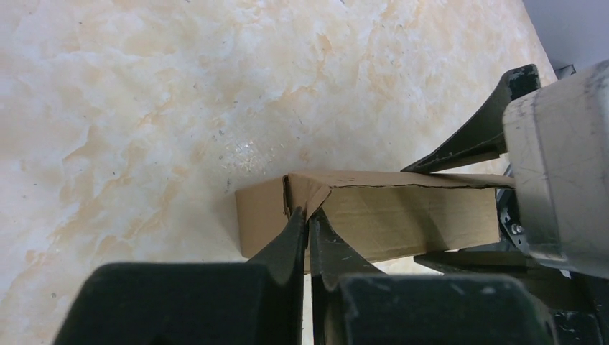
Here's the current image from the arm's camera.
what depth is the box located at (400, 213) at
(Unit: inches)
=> About 7.5 inches.
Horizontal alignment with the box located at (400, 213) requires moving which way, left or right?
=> Easy: right.
